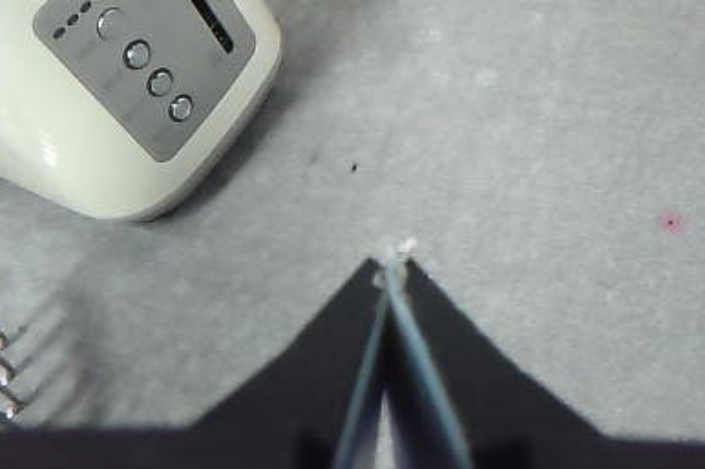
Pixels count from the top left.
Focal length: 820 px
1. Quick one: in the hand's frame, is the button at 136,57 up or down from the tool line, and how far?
37 millimeters down
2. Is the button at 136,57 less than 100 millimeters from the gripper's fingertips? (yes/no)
no
